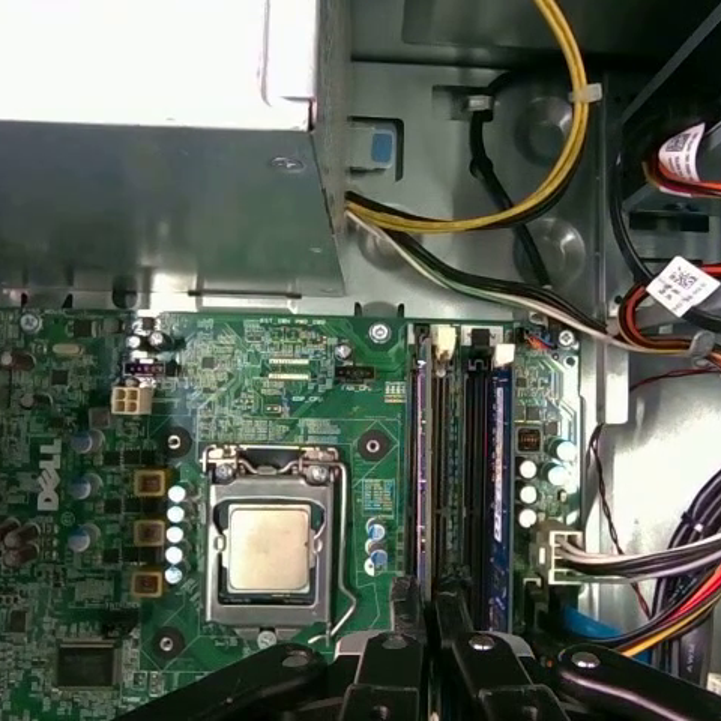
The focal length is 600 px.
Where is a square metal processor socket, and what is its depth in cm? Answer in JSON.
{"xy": [269, 536], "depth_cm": 22.0}
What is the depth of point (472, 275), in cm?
23.3
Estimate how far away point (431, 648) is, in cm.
11.8
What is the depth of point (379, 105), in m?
0.247
